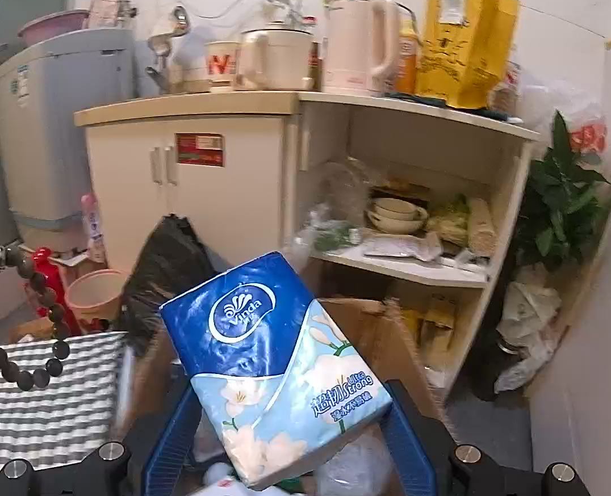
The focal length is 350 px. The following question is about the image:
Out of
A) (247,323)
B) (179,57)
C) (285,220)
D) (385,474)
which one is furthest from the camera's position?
(179,57)

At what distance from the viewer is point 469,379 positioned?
102.4 centimetres

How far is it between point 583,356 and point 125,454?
998mm

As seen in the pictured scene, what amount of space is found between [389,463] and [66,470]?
25.6 cm

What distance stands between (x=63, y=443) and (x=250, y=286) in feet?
1.04

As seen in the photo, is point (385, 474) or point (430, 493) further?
point (385, 474)

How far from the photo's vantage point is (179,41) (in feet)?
3.64

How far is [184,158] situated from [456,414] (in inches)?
41.77

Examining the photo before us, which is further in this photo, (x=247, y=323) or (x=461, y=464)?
(x=247, y=323)

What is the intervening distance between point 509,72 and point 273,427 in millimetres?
921

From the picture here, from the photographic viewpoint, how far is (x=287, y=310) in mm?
117

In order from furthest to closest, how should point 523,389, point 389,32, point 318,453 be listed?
1. point 523,389
2. point 389,32
3. point 318,453

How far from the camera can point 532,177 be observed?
0.68 m

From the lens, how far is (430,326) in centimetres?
102.6

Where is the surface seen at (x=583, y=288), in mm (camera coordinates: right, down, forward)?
(774, 82, 745)

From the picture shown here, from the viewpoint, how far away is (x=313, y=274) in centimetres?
105.4

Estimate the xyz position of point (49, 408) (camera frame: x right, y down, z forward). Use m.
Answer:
(-0.294, 0.175, 0.292)

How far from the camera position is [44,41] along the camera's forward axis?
73.2 centimetres

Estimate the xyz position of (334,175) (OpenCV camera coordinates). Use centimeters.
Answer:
(7.1, -18.0, 85.6)

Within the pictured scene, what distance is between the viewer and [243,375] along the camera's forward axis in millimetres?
100

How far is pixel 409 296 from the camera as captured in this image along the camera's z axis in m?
1.13

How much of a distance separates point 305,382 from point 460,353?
911 millimetres

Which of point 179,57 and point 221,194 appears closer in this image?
point 221,194
